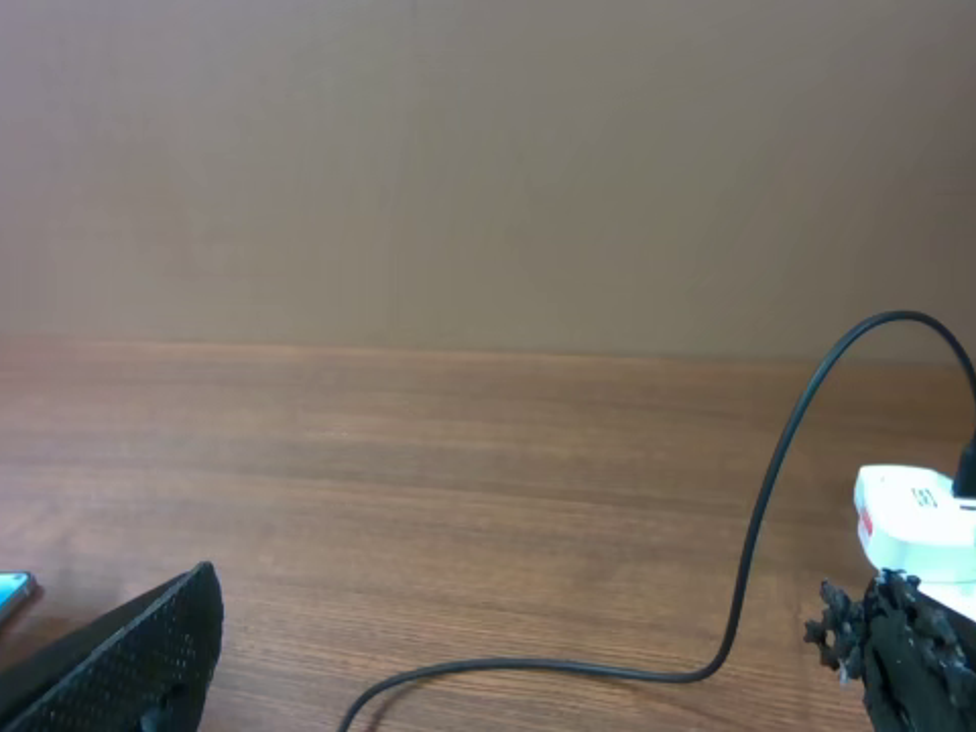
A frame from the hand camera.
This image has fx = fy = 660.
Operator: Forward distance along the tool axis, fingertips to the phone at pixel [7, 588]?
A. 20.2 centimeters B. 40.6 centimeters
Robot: A
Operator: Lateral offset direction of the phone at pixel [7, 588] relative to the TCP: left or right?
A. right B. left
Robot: B
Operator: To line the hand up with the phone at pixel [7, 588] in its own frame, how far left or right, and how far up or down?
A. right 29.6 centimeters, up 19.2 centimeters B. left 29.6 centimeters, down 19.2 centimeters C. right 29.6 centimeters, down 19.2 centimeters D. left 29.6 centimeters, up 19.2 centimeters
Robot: B
